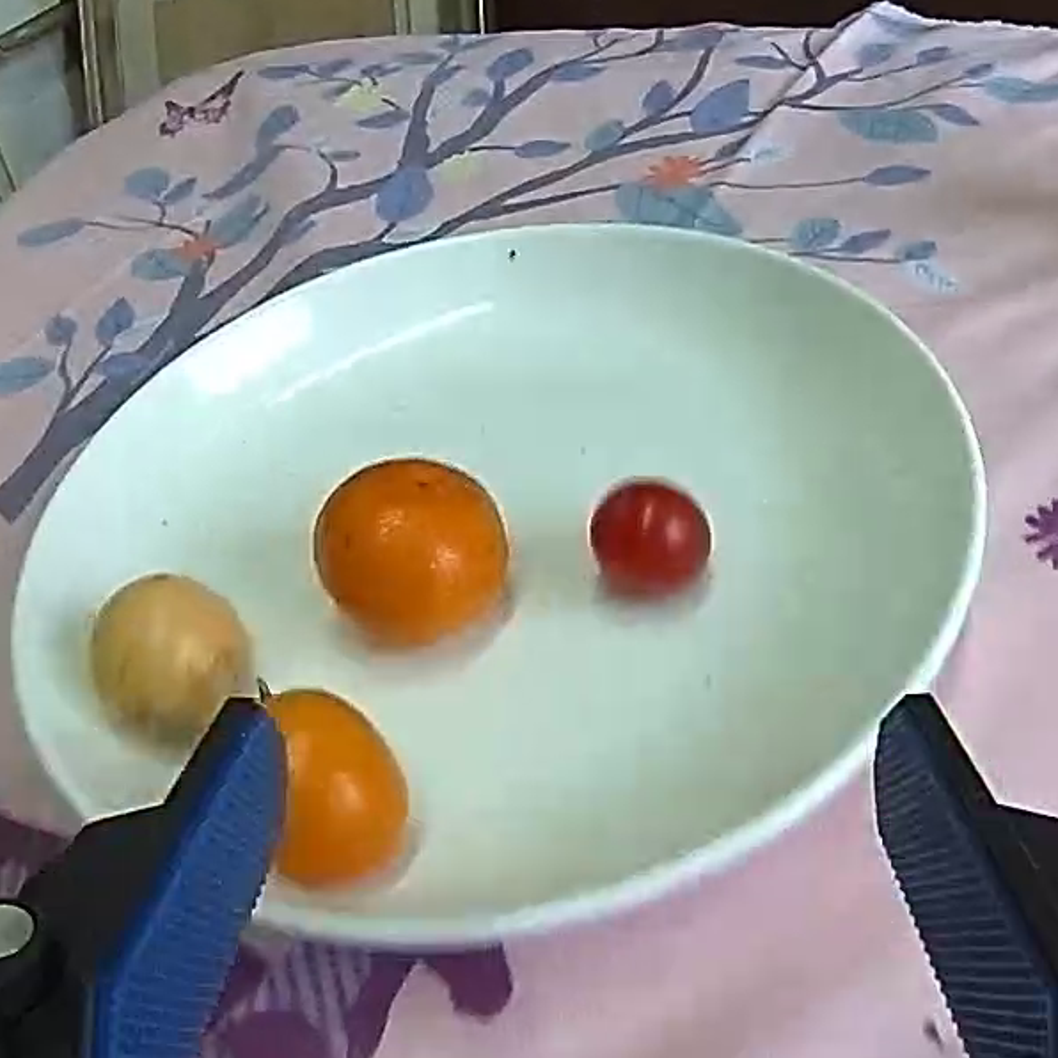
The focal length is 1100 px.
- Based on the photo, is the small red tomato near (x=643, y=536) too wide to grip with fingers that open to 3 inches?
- no
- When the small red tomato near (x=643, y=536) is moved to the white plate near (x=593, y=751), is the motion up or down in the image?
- down
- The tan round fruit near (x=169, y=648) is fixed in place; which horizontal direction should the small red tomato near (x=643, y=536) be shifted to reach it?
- left
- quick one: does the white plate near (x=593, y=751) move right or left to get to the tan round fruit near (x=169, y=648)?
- left
